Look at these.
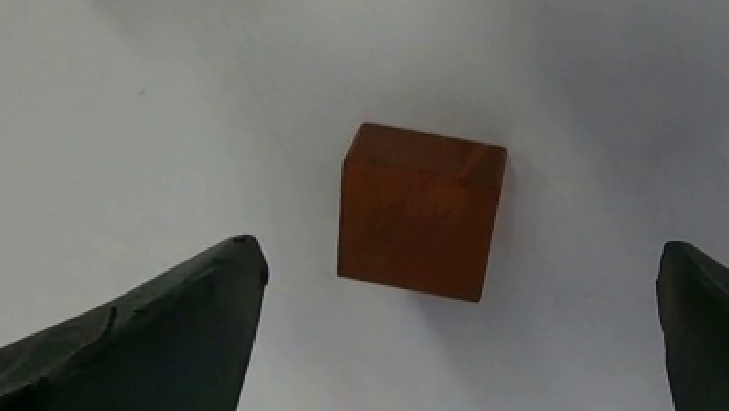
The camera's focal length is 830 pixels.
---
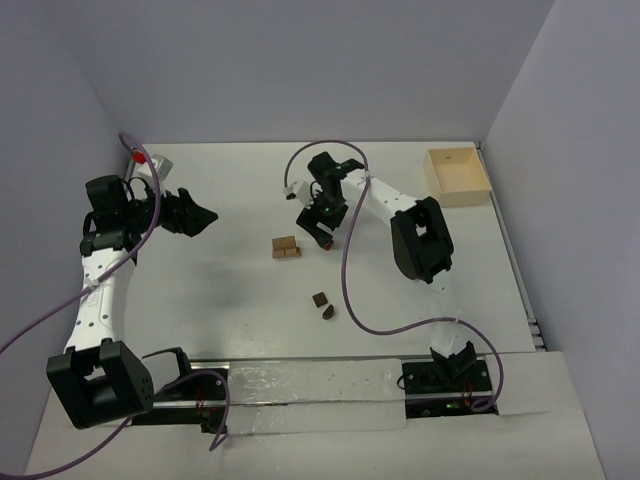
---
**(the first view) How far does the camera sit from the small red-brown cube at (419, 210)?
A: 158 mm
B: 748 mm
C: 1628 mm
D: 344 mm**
A: 158 mm

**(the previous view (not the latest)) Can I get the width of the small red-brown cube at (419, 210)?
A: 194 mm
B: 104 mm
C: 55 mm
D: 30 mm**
D: 30 mm

